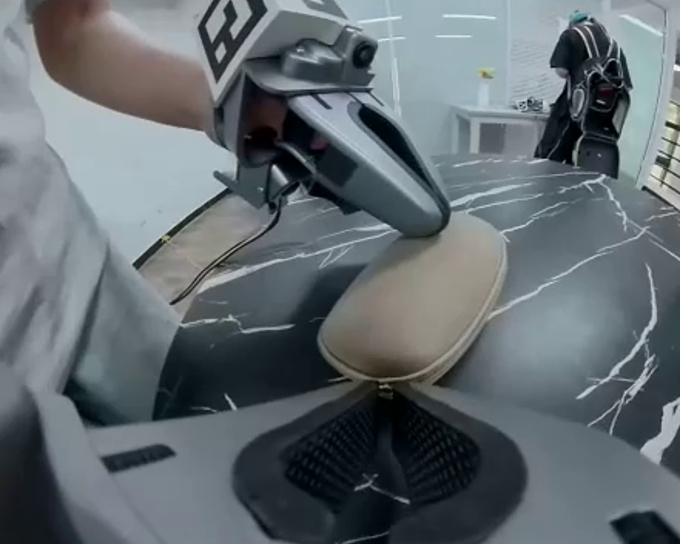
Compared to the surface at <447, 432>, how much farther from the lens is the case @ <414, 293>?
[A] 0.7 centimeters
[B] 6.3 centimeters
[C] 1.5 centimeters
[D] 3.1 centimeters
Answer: [B]
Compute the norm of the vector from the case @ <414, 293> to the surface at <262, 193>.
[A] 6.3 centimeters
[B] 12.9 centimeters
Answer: [B]
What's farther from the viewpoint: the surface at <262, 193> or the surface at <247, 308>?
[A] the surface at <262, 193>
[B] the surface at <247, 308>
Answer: [B]
